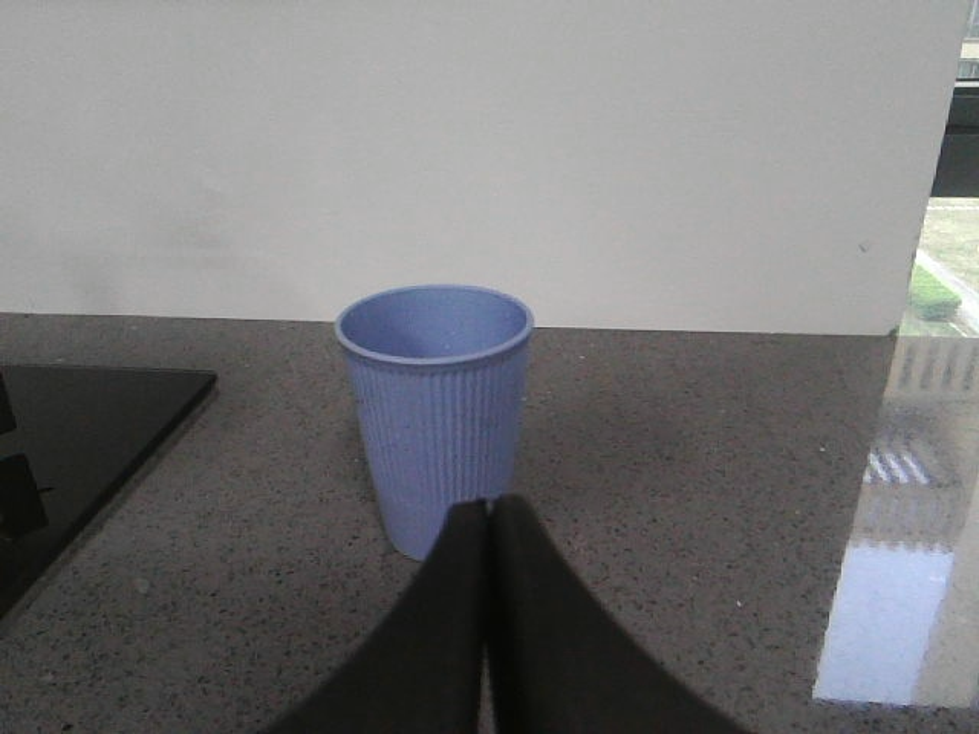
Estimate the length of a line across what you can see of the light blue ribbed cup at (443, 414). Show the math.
Actual size ≈ 6.8 cm
Edge pixels: (361, 435), (522, 396)
Size in the image = √((522 − 361)² + (435 − 396)²) = 166 px
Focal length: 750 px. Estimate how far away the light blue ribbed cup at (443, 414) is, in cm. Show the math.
Depth = focal length × actual size ÷ size in the image = 750 × 6.8 ÷ 166 = 30.7 cm
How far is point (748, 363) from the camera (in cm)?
50.4
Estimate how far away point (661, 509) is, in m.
0.365
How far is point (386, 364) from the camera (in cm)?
27.5
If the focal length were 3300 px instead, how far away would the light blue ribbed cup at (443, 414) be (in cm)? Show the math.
Depth = focal length × actual size ÷ size in the image = 3300 × 6.8 ÷ 166 = 135.2 cm
